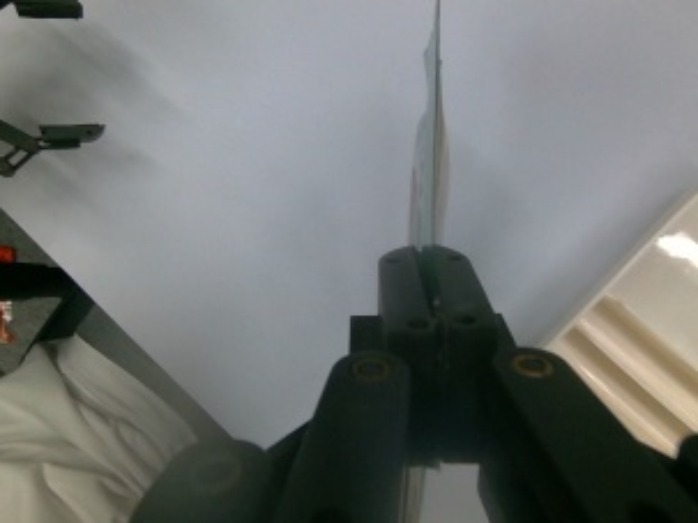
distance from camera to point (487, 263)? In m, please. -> approx. 0.346 meters
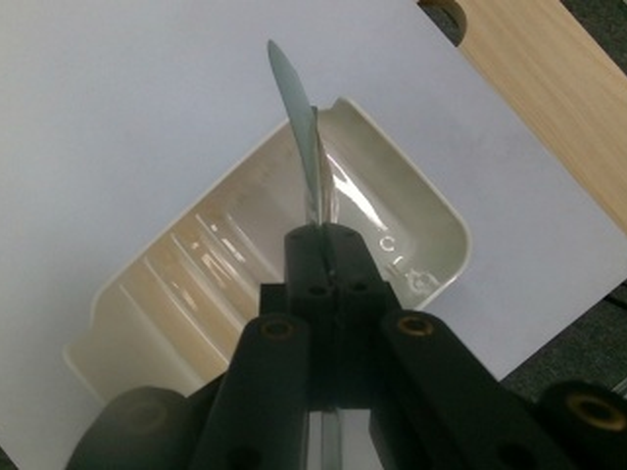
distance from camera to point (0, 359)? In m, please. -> approx. 0.347 meters
